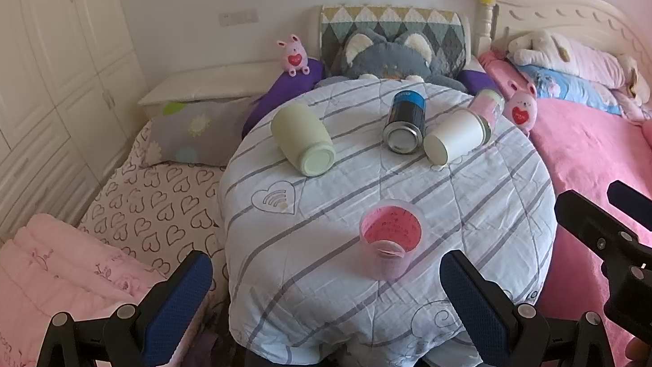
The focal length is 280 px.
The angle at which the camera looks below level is 45 deg.
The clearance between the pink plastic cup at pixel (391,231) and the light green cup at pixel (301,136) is 13.1 cm.
